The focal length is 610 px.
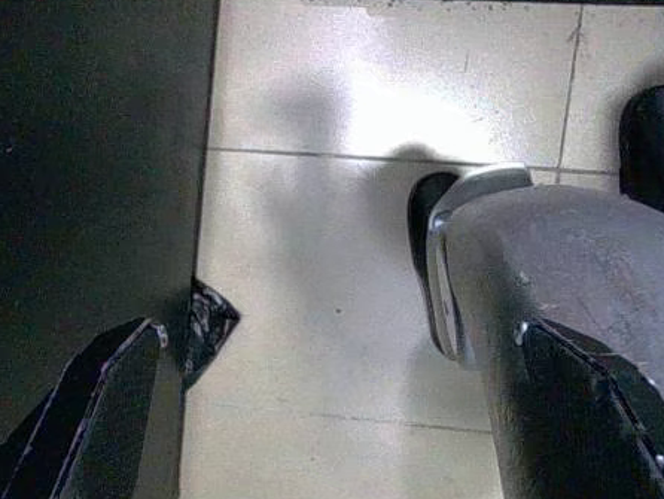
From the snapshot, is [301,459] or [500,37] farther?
[301,459]

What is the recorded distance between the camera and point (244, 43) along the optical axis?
60.5 cm

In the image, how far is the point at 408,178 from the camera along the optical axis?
0.63 m

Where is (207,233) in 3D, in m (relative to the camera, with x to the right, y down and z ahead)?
(-0.133, -0.017, 0.647)

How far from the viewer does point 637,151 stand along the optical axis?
57.8 cm

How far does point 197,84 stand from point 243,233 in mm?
162

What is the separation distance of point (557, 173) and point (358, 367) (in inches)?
11.35

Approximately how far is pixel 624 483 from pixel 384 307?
0.58 meters

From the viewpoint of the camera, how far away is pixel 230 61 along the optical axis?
60.8cm

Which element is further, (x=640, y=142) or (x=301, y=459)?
(x=301, y=459)

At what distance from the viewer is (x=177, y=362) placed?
64.2 centimetres

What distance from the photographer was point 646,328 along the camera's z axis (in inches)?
5.08

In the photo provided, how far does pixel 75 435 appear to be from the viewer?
0.240 ft

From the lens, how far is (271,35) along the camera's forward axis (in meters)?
0.60

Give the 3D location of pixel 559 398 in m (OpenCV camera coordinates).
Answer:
(0.035, 0.023, 0.095)

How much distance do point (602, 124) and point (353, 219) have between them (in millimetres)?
260

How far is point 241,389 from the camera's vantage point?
2.222 ft

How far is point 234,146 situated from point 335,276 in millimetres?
172

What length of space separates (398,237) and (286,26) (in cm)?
24.0

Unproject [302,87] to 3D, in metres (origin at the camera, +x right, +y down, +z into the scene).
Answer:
(-0.030, -0.162, 0.612)

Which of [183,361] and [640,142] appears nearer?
[640,142]
